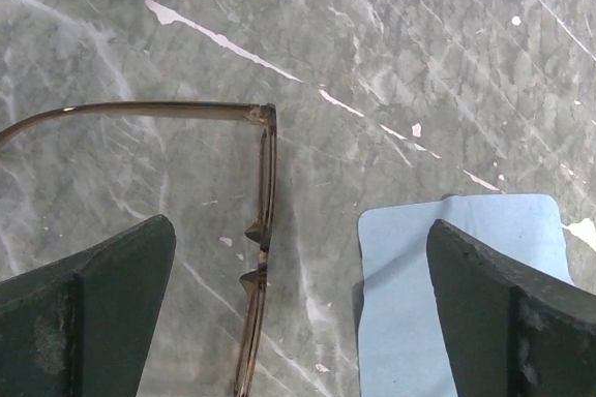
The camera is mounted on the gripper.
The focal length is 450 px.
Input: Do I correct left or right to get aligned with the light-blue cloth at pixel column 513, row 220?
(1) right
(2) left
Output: 1
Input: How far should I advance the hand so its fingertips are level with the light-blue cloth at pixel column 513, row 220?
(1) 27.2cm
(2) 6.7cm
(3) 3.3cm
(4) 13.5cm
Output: 2
